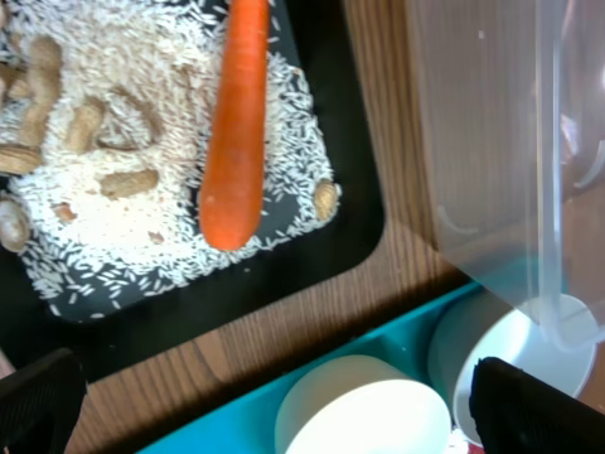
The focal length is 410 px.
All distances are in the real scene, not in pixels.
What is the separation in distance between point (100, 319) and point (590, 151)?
34.6 cm

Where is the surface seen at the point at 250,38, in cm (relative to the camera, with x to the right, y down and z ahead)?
(-2.3, -8.3, 17.9)

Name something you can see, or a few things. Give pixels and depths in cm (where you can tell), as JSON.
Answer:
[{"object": "black tray", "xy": [359, 227], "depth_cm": 22.6}, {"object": "orange carrot", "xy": [233, 126], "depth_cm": 18.4}, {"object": "clear tub", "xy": [530, 150]}, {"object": "whitish bowl", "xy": [364, 410], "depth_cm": 24.1}]

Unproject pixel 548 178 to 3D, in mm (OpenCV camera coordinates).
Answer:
(100, -20, 172)

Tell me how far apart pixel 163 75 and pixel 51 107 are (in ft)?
0.164

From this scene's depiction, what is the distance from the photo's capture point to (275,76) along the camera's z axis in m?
0.207

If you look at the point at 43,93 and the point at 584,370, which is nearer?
the point at 43,93

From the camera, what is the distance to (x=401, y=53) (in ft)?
0.762

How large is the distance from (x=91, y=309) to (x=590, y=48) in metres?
0.346

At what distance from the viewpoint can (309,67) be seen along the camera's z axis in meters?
0.208

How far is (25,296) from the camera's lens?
18.9cm

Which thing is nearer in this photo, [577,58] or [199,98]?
[199,98]

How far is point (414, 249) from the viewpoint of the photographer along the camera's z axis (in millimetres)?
279

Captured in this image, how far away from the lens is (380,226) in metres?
0.212

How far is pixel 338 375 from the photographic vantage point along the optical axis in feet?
0.825

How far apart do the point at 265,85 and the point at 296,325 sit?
0.151 meters

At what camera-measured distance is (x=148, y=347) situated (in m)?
0.193
